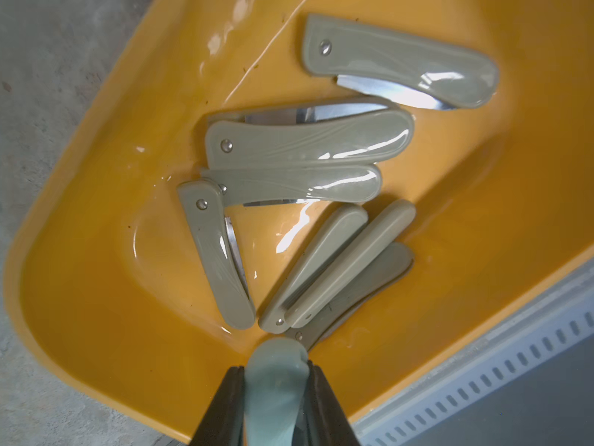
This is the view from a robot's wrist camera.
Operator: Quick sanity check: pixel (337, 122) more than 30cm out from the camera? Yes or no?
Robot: no
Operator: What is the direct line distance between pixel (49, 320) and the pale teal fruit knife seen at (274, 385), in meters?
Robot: 0.096m or so.
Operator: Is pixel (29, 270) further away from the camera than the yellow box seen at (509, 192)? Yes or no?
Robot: no
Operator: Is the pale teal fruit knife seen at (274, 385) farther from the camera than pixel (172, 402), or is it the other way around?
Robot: Pixel (172, 402) is the farther one.
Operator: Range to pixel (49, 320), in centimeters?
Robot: Maybe 9.3cm.
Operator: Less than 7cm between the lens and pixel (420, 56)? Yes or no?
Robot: no
